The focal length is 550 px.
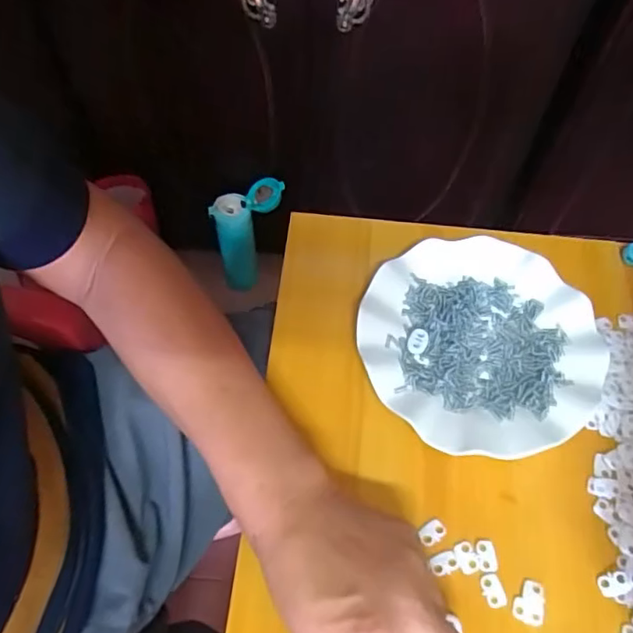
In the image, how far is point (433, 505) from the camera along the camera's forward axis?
0.385 metres

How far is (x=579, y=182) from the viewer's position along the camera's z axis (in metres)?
0.908

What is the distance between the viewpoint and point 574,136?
2.728 feet

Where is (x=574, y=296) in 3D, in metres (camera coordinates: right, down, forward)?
(0.209, -0.016, 0.444)

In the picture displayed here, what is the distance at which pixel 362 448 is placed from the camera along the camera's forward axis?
0.403m

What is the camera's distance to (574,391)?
0.405 meters

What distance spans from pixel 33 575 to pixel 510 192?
2.871 ft

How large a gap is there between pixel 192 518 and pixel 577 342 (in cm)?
35.2

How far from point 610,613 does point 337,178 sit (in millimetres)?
749

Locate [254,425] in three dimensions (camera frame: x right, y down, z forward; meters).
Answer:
(-0.038, 0.067, 0.340)

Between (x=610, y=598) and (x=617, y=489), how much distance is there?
0.232 ft

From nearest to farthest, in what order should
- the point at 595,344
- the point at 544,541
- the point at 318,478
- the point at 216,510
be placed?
the point at 318,478, the point at 544,541, the point at 595,344, the point at 216,510

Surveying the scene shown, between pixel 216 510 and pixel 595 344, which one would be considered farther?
pixel 216 510

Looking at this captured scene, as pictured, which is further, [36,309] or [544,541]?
[36,309]

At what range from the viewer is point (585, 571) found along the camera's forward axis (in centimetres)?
35.8

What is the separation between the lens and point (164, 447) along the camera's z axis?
0.477m

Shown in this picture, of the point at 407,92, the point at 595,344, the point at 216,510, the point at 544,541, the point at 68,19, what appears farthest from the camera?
the point at 407,92

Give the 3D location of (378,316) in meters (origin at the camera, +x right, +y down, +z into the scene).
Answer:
(0.049, 0.000, 0.432)

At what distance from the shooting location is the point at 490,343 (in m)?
0.437

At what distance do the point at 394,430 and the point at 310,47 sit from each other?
552 millimetres

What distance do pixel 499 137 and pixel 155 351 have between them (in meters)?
0.697

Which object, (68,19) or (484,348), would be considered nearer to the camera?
(484,348)

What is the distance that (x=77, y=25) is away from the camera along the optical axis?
69.3 cm
